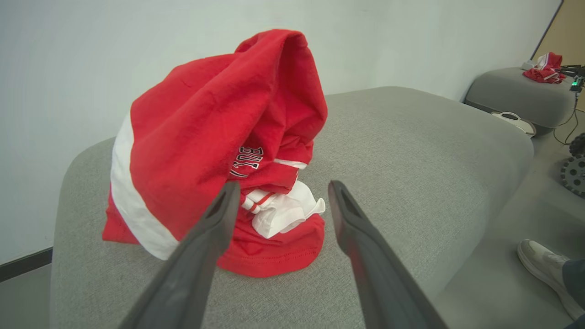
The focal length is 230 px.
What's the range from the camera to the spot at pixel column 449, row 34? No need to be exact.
34 inches
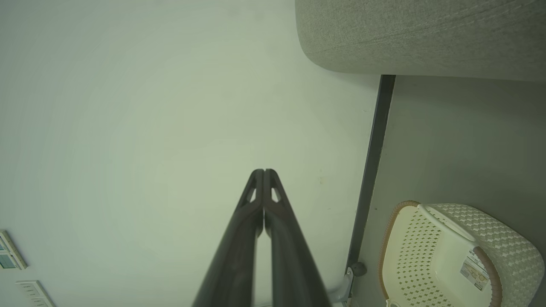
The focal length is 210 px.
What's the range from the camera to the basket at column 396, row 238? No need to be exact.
20 inches
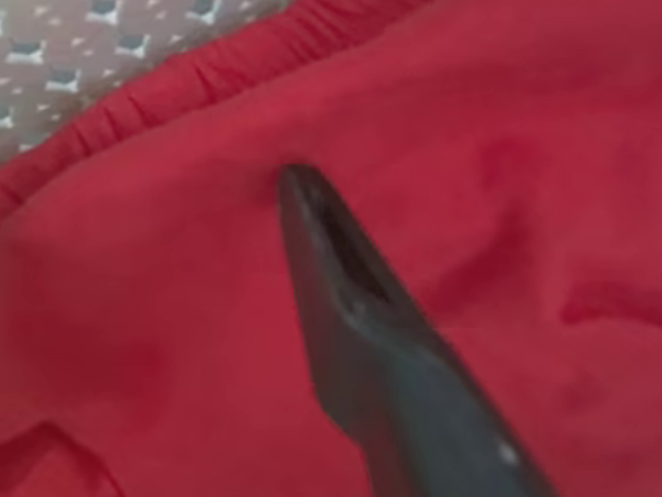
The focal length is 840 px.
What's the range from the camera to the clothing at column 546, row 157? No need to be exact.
6 inches
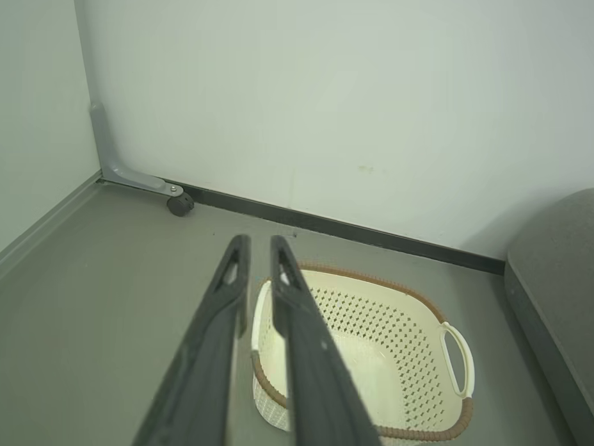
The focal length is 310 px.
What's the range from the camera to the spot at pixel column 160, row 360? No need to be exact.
19 inches
